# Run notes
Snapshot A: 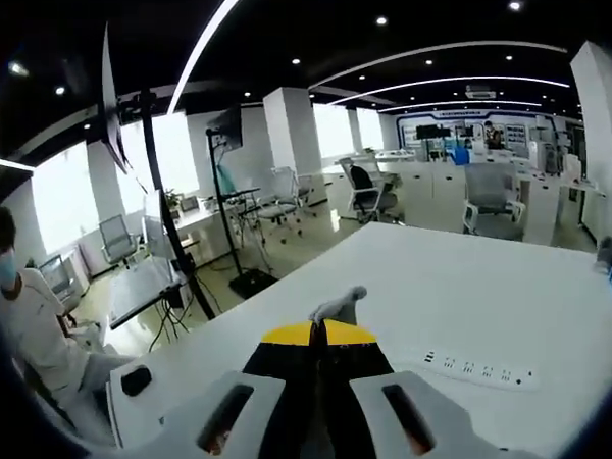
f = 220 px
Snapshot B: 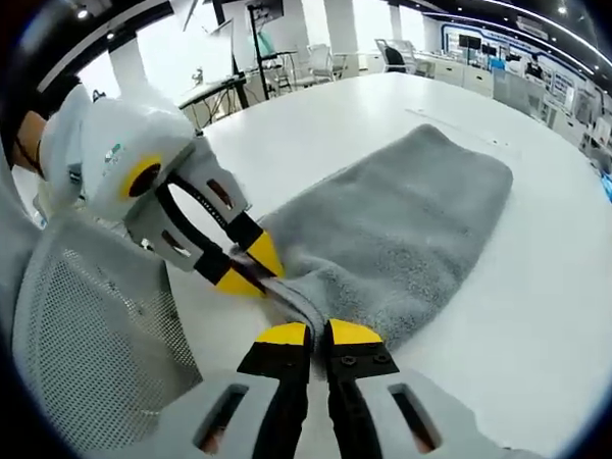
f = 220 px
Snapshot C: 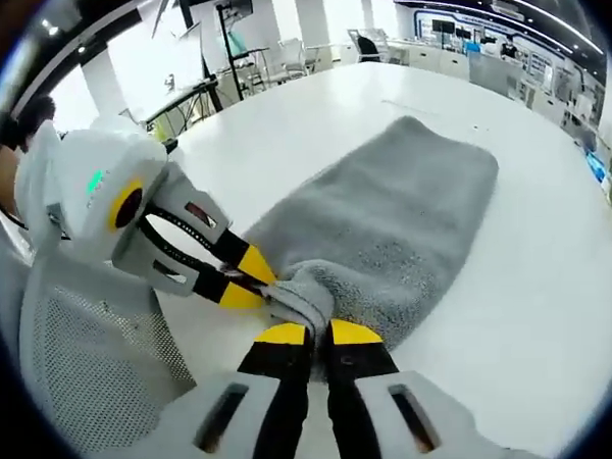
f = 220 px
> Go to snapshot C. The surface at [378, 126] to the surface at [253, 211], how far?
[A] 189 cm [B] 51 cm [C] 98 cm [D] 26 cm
[D]
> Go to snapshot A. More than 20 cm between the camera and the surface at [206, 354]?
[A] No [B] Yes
[B]
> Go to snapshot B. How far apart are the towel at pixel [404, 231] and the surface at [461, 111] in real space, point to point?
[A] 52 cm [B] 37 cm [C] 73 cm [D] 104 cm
[A]
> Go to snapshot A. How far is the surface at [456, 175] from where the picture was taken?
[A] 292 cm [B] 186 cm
[B]
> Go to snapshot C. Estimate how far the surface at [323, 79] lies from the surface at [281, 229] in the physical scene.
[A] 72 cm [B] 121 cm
[A]
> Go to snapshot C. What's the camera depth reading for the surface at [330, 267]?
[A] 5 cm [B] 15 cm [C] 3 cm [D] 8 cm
[B]
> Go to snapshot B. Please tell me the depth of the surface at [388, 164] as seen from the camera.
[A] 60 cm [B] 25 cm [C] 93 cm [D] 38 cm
[B]
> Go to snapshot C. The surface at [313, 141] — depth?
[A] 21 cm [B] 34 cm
[B]
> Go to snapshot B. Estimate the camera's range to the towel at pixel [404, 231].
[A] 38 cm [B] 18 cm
[B]
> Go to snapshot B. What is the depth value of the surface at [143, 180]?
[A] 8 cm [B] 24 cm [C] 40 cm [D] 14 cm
[A]
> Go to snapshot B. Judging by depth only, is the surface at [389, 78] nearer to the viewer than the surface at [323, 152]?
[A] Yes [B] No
[B]
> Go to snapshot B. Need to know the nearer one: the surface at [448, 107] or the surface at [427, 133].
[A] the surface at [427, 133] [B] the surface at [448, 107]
[A]
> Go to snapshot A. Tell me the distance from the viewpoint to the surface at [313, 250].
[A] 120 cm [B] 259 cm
[B]
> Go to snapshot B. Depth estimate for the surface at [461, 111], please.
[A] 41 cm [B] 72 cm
[A]
